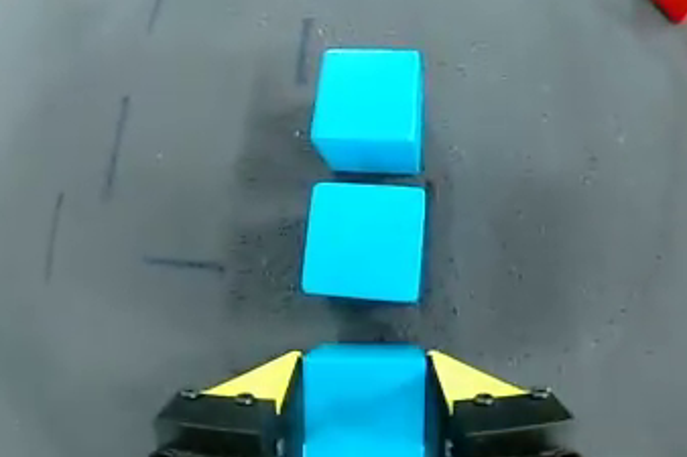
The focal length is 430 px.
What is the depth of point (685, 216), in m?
0.125
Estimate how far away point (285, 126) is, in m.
0.155
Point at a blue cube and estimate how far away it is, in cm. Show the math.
Pixel: (368, 120)
Opposite edges: (316, 111), (421, 111)
Apparent size = 421 - 316 = 105 px
Real size ≈ 3.0 cm
Distance from the camera = focal length × real size / apparent size = 430 × 3.0 / 105 = 12.3 cm
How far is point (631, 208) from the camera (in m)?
0.129
